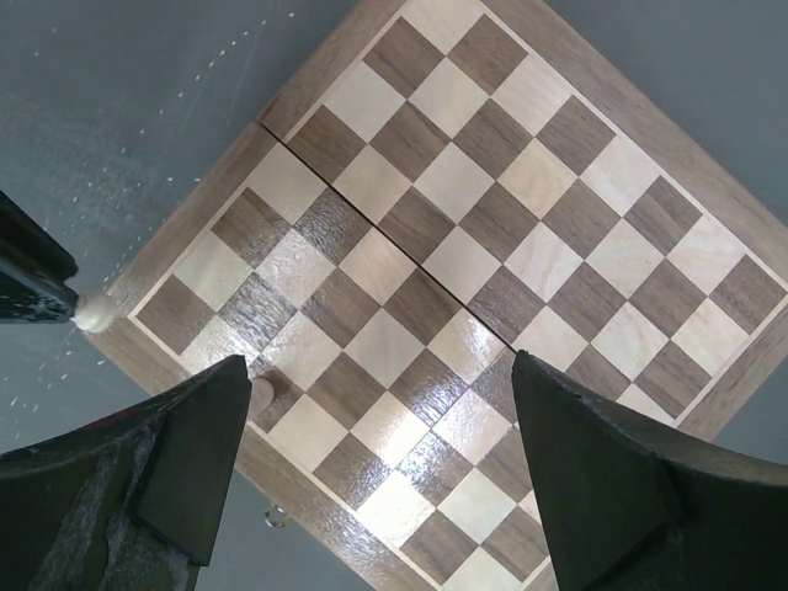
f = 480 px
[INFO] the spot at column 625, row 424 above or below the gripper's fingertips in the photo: below
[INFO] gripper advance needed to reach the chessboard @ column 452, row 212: 11.2 cm
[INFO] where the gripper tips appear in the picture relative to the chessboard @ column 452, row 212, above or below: below
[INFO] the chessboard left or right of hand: right
